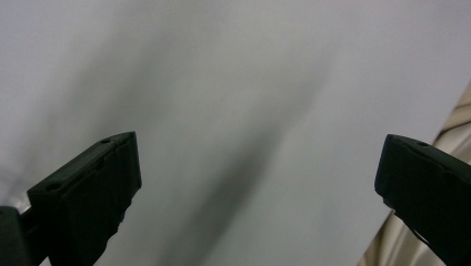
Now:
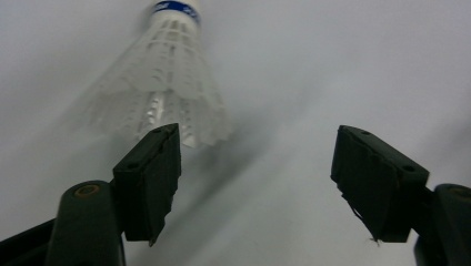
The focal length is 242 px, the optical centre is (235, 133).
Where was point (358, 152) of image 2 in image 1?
on the gripper
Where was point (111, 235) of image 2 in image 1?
on the gripper
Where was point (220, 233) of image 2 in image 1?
out of view
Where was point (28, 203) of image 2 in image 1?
out of view
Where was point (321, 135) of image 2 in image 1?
out of view
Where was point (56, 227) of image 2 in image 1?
on the gripper
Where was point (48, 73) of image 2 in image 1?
out of view
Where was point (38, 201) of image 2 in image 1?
out of view
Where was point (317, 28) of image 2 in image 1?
out of view
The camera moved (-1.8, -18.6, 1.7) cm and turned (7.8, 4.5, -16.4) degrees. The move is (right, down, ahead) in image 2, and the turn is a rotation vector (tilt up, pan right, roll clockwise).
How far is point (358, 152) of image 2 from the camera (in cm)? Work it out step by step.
Match in image 1: it moves with the camera, so can't triangulate
Depth ≈ 8.5 cm
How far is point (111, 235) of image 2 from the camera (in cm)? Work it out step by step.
Match in image 1: it moves with the camera, so can't triangulate
Depth ≈ 5.1 cm
